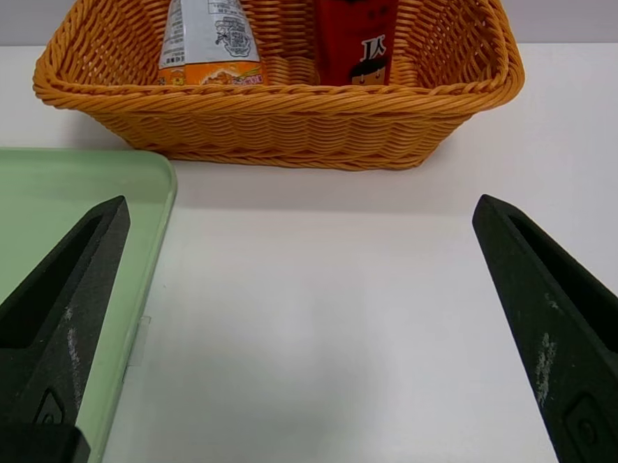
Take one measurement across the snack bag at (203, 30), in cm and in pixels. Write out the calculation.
Actual size ≈ 5.9 cm
Edge pixels: (165, 30), (251, 30)
Size in the image = 251 − 165 = 86 px
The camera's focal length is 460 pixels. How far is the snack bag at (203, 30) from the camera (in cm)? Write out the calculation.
Distance from the camera = focal length × actual size / size in the image = 460 × 5.9 / 86 = 31.6 cm
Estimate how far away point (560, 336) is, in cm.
8.6
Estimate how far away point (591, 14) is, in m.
0.38
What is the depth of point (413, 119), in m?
0.26
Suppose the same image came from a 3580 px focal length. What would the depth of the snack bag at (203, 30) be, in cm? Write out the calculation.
Distance from the camera = focal length × actual size / size in the image = 3580 × 5.9 / 86 = 245.6 cm
